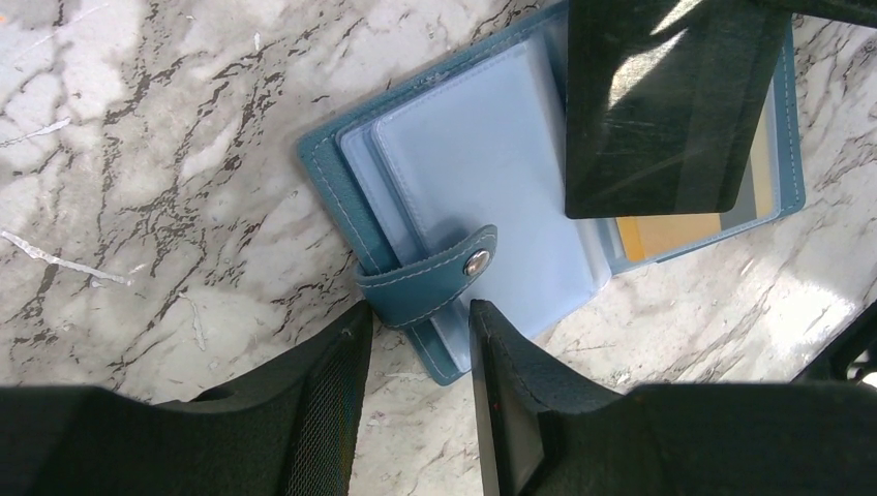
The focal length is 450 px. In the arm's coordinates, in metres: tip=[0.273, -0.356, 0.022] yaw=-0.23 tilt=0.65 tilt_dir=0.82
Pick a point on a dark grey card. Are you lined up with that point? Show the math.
Dark grey card: at (662, 103)
Where the gripper would land, going straight down: (420, 309)
Error right in the picture ~ 0.069 m
Error up in the picture ~ 0.065 m
Picture right, in the arm's axes = (cos(yaw), sin(yaw)) = (cos(-0.23), sin(-0.23)) = (0.974, -0.228)
Picture up, in the arm's axes = (-sin(yaw), cos(yaw)) = (0.228, 0.974)
Move = error right * picture right + error up * picture up = 0.069 * (0.974, -0.228) + 0.065 * (0.228, 0.974) = (0.082, 0.048) m
New position = tip + move = (0.273, -0.356) + (0.082, 0.048) = (0.355, -0.308) m
Length of the move = sqrt(0.082**2 + 0.048**2) = 0.095 m
Lined up (within 0.02 m)? 0.095 >= 0.02, so no
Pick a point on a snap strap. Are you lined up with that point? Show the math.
Snap strap: at (429, 281)
Where the gripper would land, going straight down: (420, 309)
Error right in the picture ~ -0.003 m
Error up in the picture ~ 0.016 m
Picture right, in the arm's axes = (cos(yaw), sin(yaw)) = (cos(-0.23), sin(-0.23)) = (0.974, -0.228)
Picture up, in the arm's axes = (-sin(yaw), cos(yaw)) = (0.228, 0.974)
Move = error right * picture right + error up * picture up = -0.003 * (0.974, -0.228) + 0.016 * (0.228, 0.974) = (0.001, 0.016) m
New position = tip + move = (0.273, -0.356) + (0.001, 0.016) = (0.274, -0.340) m
Length of the move = sqrt(0.001**2 + 0.016**2) = 0.016 m
Lined up (within 0.02 m)? 0.016 < 0.02, so yes
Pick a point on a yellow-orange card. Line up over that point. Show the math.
Yellow-orange card: at (667, 234)
Where the gripper would land, going straight down: (420, 309)
Error right in the picture ~ 0.094 m
Error up in the picture ~ 0.019 m
Picture right, in the arm's axes = (cos(yaw), sin(yaw)) = (cos(-0.23), sin(-0.23)) = (0.974, -0.228)
Picture up, in the arm's axes = (-sin(yaw), cos(yaw)) = (0.228, 0.974)
Move = error right * picture right + error up * picture up = 0.094 * (0.974, -0.228) + 0.019 * (0.228, 0.974) = (0.096, -0.003) m
New position = tip + move = (0.273, -0.356) + (0.096, -0.003) = (0.369, -0.359) m
Length of the move = sqrt(0.096**2 + (-0.003)**2) = 0.096 m
Lined up to begin with (within 0.02 m)? 0.096 >= 0.02, so no
